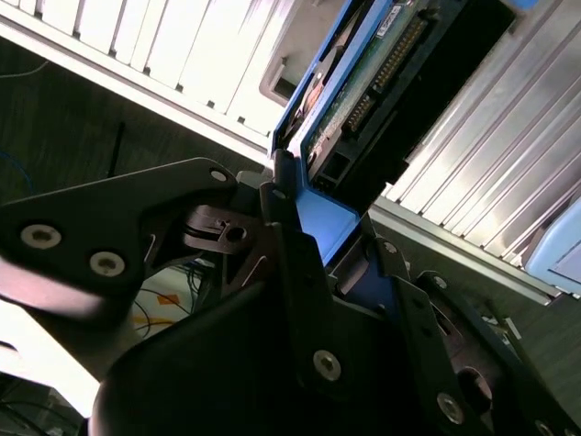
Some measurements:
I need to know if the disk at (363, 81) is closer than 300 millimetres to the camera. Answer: Yes.
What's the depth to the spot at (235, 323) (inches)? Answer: Close to 2.9 inches.
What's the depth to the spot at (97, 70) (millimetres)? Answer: That's 409 millimetres.
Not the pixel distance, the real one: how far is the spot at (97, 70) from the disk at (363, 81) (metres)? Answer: Straight line: 0.395 metres.
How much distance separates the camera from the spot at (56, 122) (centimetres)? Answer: That's 127.3 centimetres.
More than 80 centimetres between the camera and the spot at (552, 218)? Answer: No.
